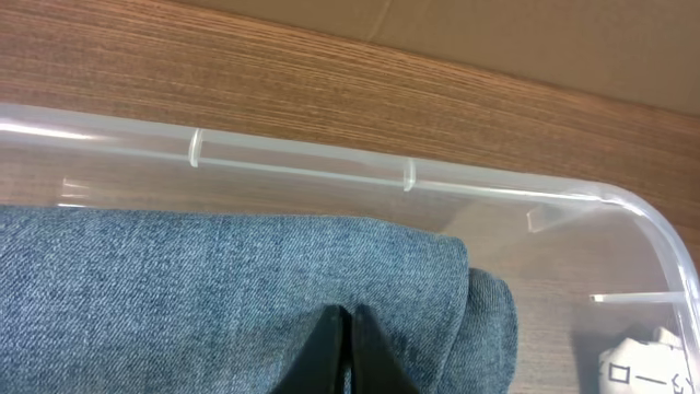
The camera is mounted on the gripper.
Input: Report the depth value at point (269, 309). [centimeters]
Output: Around 11.2 cm
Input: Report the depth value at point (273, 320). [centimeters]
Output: Around 11.2 cm
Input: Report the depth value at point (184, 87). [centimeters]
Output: Around 22.7 cm
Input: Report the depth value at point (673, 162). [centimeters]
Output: Around 31.8 cm
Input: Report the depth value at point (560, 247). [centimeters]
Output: Around 26.0 cm
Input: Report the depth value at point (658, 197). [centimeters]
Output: Around 30.0 cm
